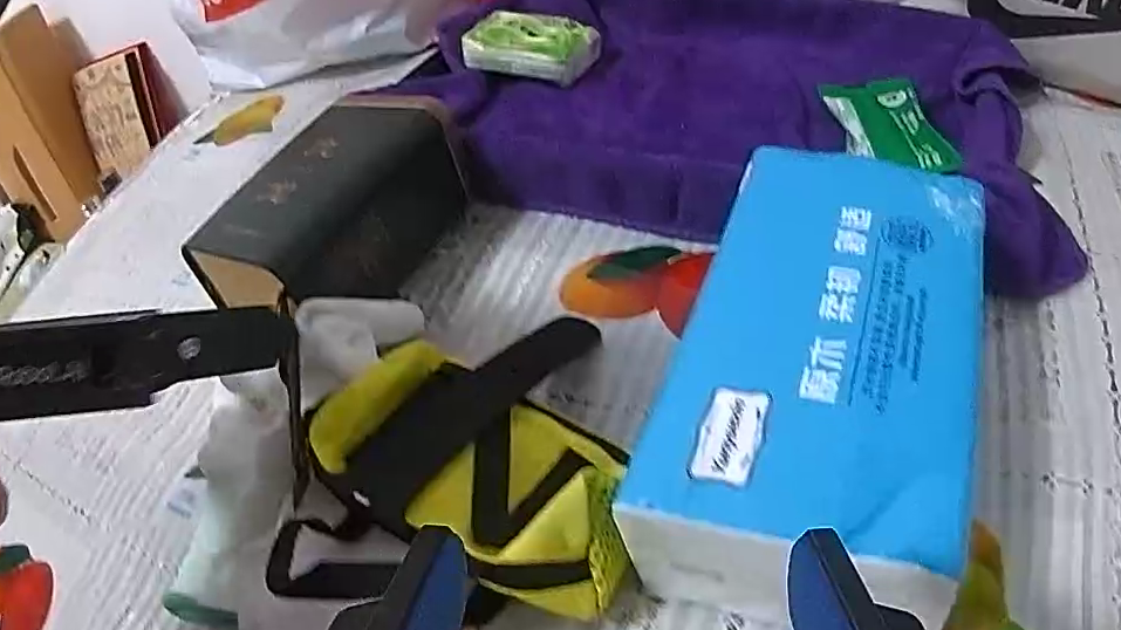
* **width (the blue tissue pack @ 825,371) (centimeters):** 8.6
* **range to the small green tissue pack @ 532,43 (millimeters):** 412
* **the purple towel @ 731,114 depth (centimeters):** 37.1
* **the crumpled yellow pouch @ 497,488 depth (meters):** 0.201
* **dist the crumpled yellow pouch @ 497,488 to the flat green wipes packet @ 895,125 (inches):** 10.4
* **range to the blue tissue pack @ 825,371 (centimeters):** 18.4
